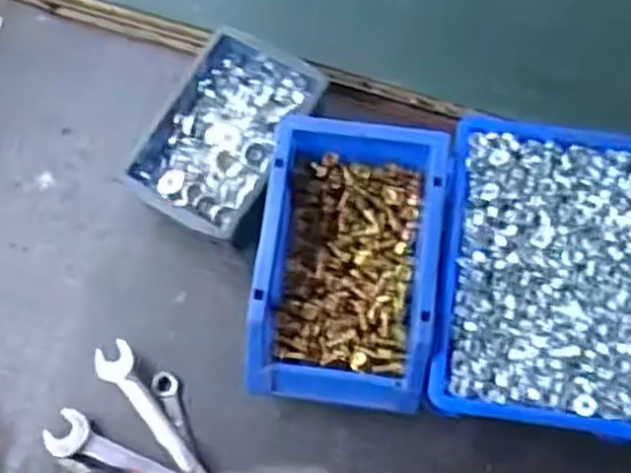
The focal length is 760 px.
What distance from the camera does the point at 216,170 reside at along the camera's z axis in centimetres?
53.7

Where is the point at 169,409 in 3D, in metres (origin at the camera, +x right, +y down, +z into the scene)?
(-0.101, 0.119, 0.520)

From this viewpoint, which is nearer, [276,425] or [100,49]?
[276,425]

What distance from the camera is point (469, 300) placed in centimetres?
48.5

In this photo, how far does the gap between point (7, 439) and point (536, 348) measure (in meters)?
0.362

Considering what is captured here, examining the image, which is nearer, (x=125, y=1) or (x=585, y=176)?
(x=585, y=176)

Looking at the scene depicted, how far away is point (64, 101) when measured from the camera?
1.965ft

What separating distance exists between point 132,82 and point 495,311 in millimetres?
330

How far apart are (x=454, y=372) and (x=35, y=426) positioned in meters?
0.290

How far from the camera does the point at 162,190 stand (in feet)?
1.774

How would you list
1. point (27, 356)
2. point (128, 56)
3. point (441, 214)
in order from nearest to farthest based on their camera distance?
point (441, 214) → point (27, 356) → point (128, 56)

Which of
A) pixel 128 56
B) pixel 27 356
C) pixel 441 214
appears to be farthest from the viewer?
pixel 128 56

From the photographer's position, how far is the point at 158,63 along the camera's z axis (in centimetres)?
60.8

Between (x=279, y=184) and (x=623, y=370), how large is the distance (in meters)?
0.244

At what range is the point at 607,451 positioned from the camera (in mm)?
500

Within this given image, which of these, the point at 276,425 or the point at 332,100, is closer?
the point at 276,425

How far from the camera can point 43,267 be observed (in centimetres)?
56.3

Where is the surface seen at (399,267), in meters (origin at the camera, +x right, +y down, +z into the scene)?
(0.057, 0.021, 0.512)

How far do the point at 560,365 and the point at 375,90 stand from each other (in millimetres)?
251

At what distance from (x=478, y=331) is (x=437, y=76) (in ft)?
0.713

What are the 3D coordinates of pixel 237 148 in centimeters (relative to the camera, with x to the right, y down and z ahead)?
(-5.6, -6.3, 54.1)

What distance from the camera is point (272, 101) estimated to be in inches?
21.80

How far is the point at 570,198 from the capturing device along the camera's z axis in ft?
1.662
